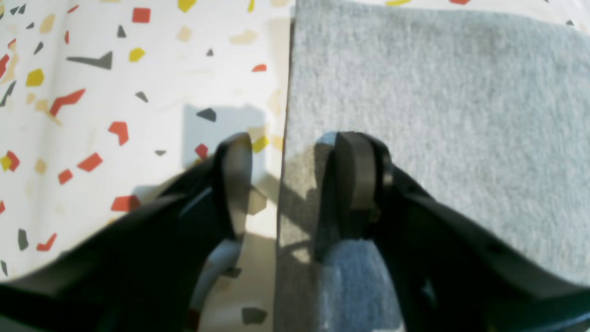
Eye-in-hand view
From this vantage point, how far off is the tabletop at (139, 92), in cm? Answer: 13.1
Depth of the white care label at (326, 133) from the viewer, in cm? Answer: Not found
